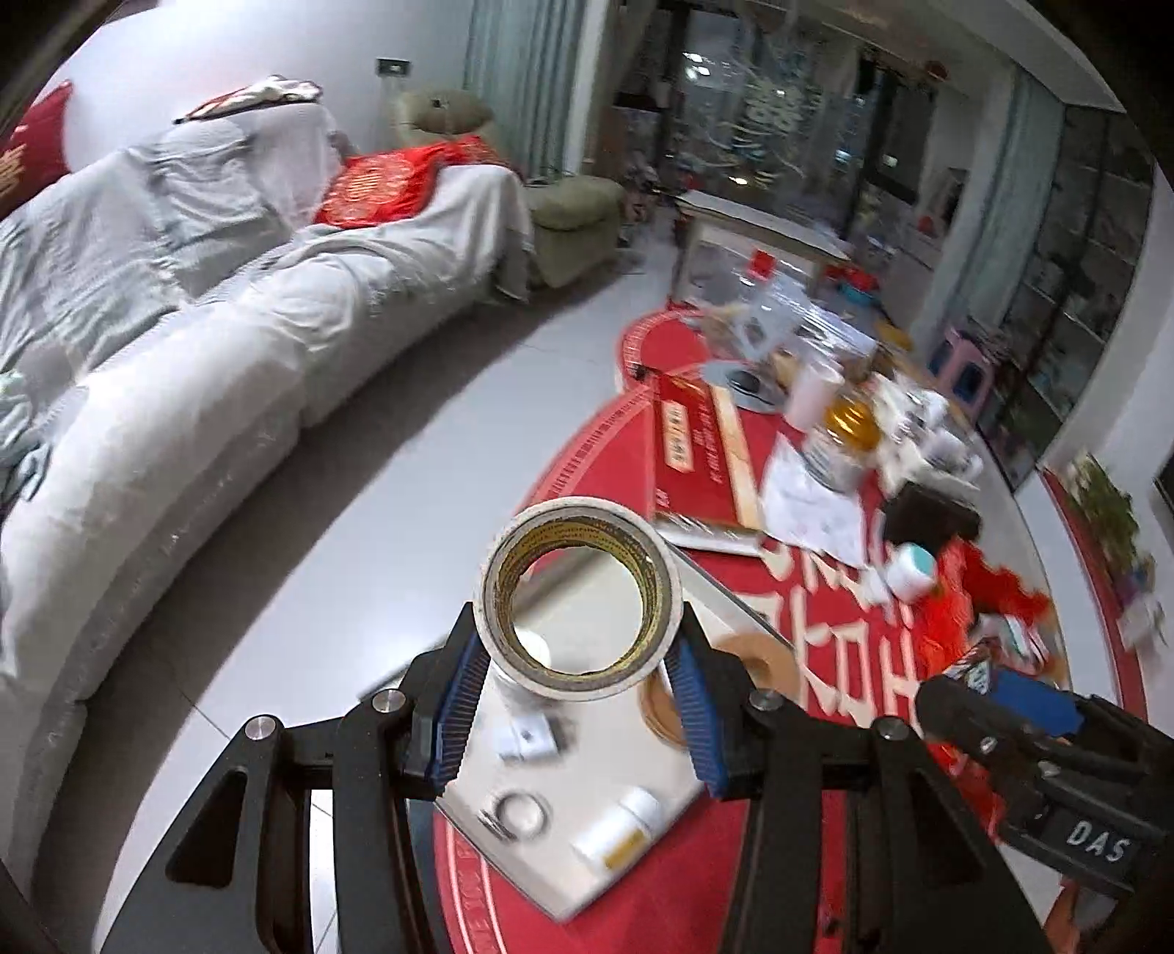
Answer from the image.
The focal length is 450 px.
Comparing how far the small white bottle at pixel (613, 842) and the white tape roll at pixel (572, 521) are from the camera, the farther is the small white bottle.
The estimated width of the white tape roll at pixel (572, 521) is 4 centimetres.
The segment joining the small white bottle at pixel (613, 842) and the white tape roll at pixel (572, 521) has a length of 24 centimetres.
